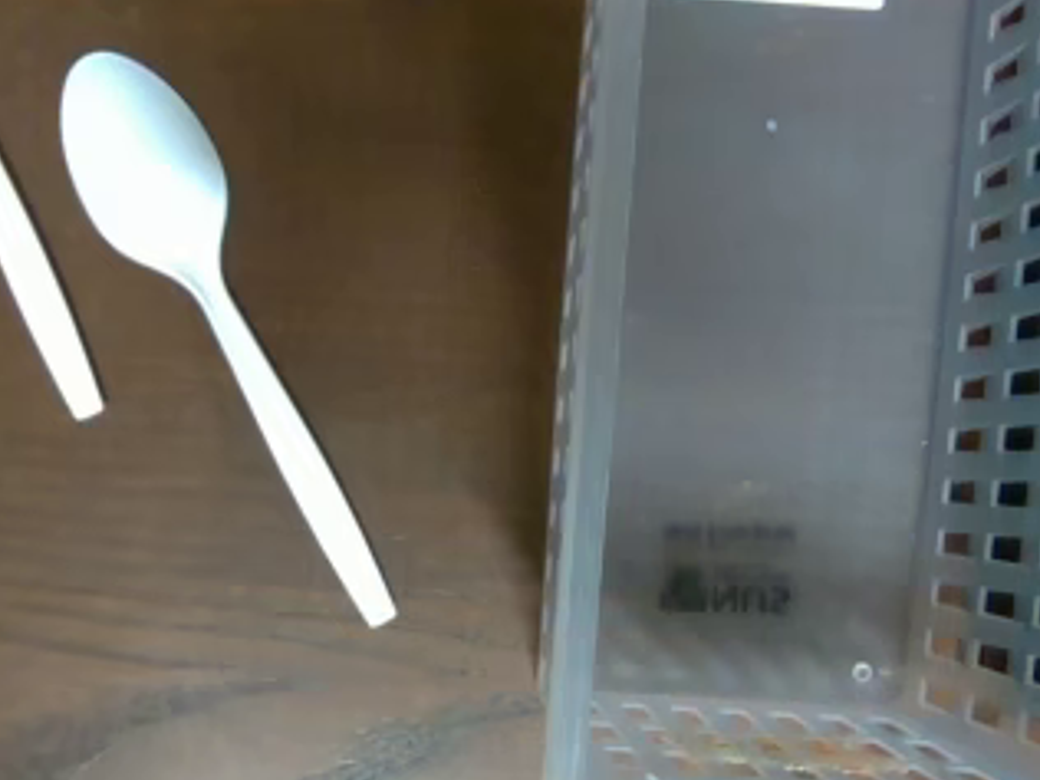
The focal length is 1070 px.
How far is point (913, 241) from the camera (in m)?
0.288
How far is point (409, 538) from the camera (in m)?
0.291
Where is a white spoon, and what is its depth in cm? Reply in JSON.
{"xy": [143, 166], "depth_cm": 28.0}
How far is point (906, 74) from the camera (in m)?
0.285
